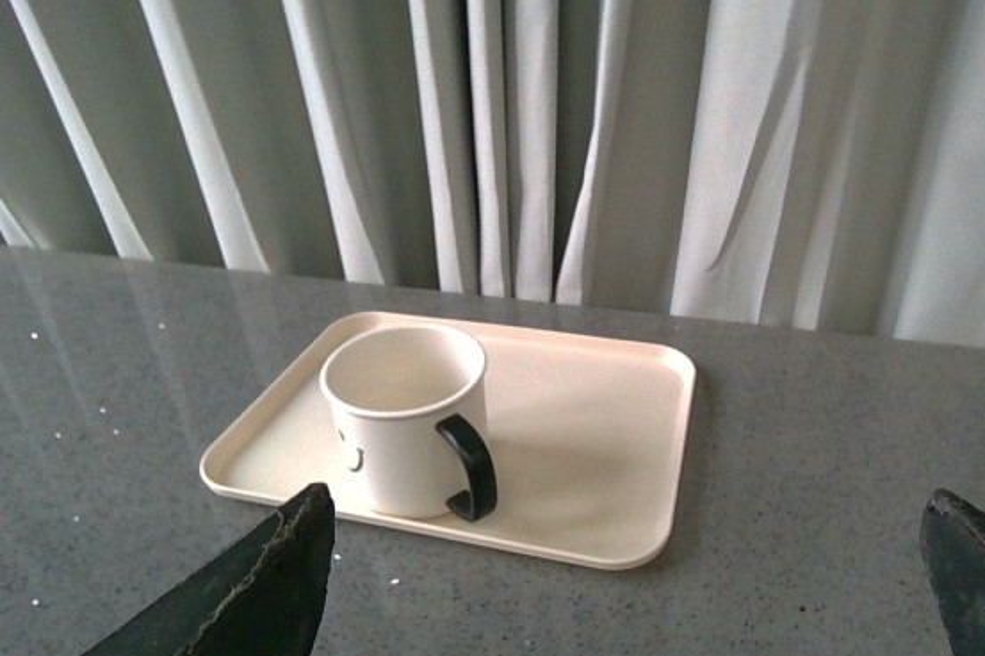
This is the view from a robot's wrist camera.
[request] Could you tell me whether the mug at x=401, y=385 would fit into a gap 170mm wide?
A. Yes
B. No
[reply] A
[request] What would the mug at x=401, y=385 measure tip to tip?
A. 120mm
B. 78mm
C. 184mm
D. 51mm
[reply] A
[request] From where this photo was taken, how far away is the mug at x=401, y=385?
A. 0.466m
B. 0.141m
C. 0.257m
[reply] A
